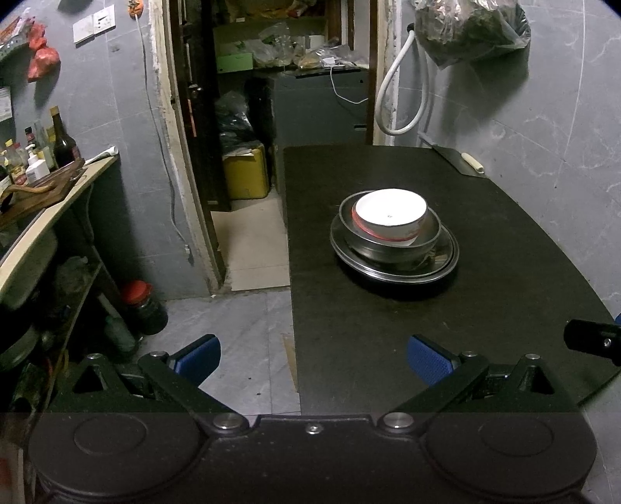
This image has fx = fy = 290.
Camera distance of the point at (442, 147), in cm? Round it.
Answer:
71 centimeters
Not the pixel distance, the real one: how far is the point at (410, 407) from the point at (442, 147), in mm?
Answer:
810 millimeters
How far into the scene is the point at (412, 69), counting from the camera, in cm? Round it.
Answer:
75 centimeters
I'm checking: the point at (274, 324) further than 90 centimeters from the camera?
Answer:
yes
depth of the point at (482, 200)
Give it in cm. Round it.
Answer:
50 centimeters
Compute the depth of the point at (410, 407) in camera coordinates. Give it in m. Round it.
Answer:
0.06 meters
